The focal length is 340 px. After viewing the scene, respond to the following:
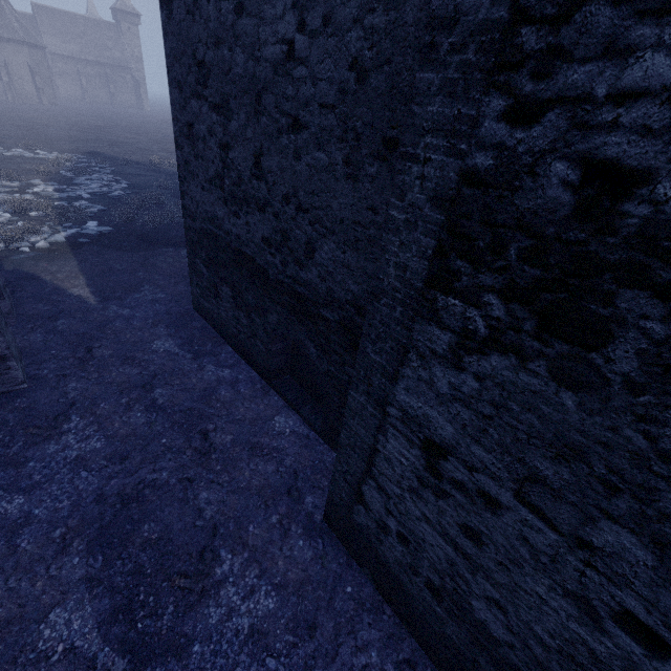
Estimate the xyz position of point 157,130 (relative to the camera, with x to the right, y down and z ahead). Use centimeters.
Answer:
(-2200, -2537, 4153)

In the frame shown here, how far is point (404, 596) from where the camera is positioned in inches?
137

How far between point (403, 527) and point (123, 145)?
36.1 metres

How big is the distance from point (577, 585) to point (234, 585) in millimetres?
3354

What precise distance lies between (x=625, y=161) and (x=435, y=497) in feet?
8.08

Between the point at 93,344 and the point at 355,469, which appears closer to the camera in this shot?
the point at 355,469

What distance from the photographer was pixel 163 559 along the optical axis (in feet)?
12.6

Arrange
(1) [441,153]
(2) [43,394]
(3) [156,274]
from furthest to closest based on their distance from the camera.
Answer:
1. (3) [156,274]
2. (2) [43,394]
3. (1) [441,153]

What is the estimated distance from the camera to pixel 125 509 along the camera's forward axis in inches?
167

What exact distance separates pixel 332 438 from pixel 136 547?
9.16 ft

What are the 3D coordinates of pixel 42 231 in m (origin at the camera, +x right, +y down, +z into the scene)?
(-9.17, -3.26, 10.50)

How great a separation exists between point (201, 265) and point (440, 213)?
20.3 feet

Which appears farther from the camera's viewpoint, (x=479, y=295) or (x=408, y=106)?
(x=408, y=106)

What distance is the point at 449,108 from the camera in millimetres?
1823

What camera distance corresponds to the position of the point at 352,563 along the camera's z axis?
13.4 feet

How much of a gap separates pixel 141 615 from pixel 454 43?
534 centimetres

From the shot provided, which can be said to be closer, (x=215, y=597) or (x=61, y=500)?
(x=215, y=597)

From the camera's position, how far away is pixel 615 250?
1.46 metres

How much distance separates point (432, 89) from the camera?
6.12 ft

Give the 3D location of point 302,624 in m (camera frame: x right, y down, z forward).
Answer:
(-0.35, 3.04, 3.53)

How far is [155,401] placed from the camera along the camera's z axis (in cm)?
577

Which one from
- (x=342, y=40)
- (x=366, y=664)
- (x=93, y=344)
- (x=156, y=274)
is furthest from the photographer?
(x=156, y=274)

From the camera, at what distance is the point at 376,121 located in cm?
298
